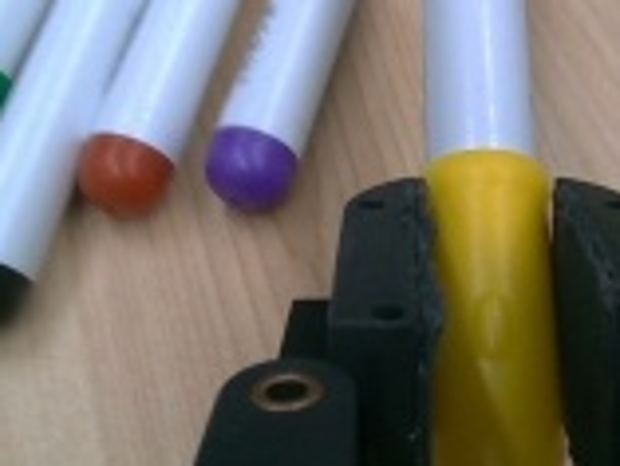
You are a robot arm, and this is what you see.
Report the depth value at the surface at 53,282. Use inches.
5.8 in.

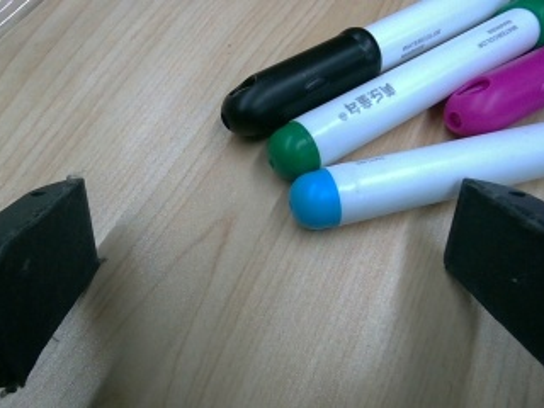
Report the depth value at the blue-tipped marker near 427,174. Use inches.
3.7 in.

